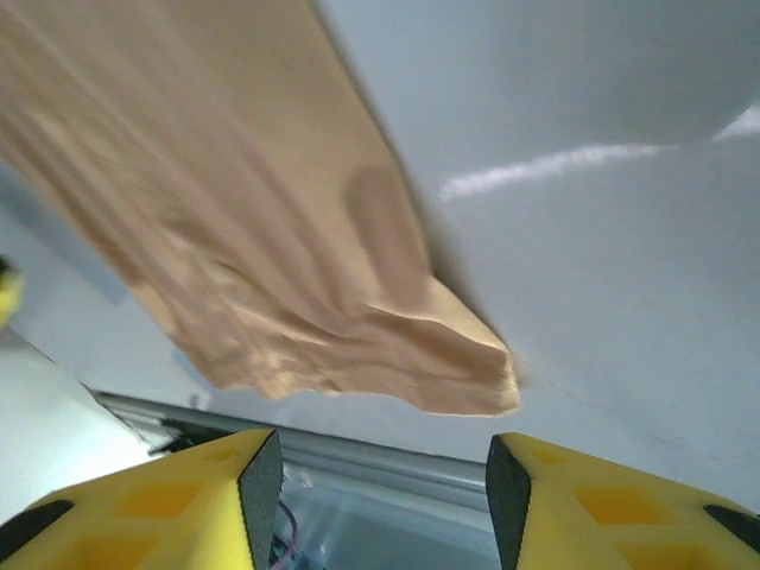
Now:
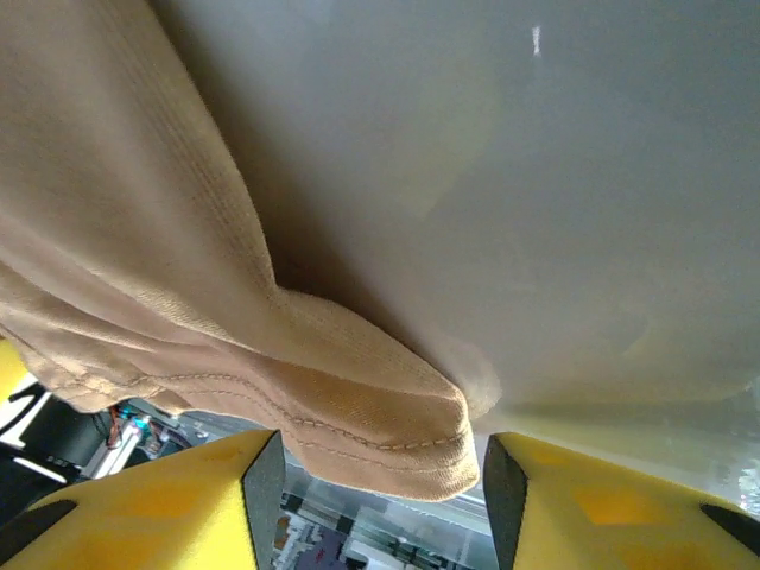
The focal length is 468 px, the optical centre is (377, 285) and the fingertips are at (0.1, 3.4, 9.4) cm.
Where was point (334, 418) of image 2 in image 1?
[438, 367]
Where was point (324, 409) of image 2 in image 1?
[433, 362]
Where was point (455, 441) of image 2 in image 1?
[504, 376]
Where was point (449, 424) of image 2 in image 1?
[500, 365]
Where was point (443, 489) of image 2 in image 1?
[498, 408]
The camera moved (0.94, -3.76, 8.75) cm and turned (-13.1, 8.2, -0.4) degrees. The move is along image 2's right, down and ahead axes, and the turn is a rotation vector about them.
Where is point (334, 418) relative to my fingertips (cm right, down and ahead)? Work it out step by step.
Same point in image 1: (438, 367)
Lens distortion: small
Corrected for the turn = (438, 367) rotated by (13.1, -8.2, 0.4) degrees = (370, 259)
Shift in y = 259 − 418 = -159 px
Pixels from centre = 259 − 285 = -26 px
Depth = (focal length × move down − pixels from centre × move ahead) ÷ shift = (468 × (-3.76) − (-26) × 8.75) ÷ (-159) = (-1759.68 − (-227.5)) ÷ (-159) = -1532.18 ÷ (-159) = 9.6 cm
Right of the camera = (x − centre x) × depth ÷ focal length = (334 − 377) × 9.6 ÷ 468 = -0.9 cm
Down from the camera = (y − centre y) × depth ÷ focal length = (418 − 285) × 9.6 ÷ 468 = 2.7 cm
Offset = (right, down, depth) − fingertips = (-0.9, 2.7, 9.6) − (0.1, 3.4, 9.4) = (-1.0, -0.7, 0.2) cm
Between the fingers? yes
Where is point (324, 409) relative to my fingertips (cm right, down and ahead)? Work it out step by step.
Same point in image 1: (433, 362)
Lens distortion: small
Corrected for the turn = (433, 362) rotated by (13.1, -8.2, 0.4) degrees = (365, 254)
Shift in y = 254 − 409 = -155 px
Pixels from centre = 254 − 285 = -31 px
Depth = (focal length × move down − pixels from centre × move ahead) ÷ shift = (468 × (-3.76) − (-31) × 8.75) ÷ (-155) = (-1759.68 − (-271.25)) ÷ (-155) = -1488.43 ÷ (-155) = 9.6 cm
Right of the camera = (x − centre x) × depth ÷ focal length = (324 − 377) × 9.6 ÷ 468 = -1.1 cm
Down from the camera = (y − centre y) × depth ÷ focal length = (409 − 285) × 9.6 ÷ 468 = 2.5 cm
Offset = (right, down, depth) − fingertips = (-1.1, 2.5, 9.6) − (0.1, 3.4, 9.4) = (-1.2, -0.9, 0.2) cm
Between the fingers? maybe
